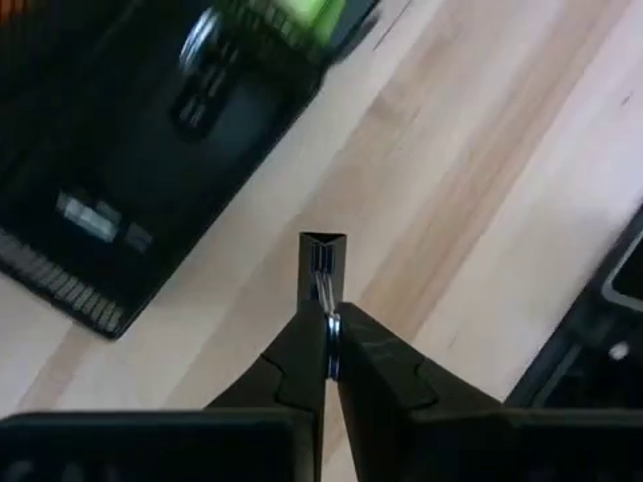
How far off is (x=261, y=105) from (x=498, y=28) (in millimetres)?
108

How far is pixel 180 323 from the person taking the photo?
0.17 m

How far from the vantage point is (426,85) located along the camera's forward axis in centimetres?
18.3

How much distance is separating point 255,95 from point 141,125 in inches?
1.70

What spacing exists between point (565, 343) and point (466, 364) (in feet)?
0.18

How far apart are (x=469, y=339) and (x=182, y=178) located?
0.490 feet

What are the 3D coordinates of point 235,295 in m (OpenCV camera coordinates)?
(-0.035, 0.022, 0.173)

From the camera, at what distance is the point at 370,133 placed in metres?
0.18

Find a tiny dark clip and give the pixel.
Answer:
[324, 251]

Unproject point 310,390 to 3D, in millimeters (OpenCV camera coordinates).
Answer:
(-2, 22, 63)

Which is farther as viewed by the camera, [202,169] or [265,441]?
[202,169]

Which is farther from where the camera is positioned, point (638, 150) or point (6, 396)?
point (638, 150)

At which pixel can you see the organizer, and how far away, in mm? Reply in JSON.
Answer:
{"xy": [113, 159], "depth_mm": 149}

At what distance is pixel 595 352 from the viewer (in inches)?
8.56

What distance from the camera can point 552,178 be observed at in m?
0.21

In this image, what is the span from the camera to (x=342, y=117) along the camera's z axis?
0.17m

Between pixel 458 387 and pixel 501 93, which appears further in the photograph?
pixel 501 93

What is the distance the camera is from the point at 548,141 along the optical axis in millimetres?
206

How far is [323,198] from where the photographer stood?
0.18 metres
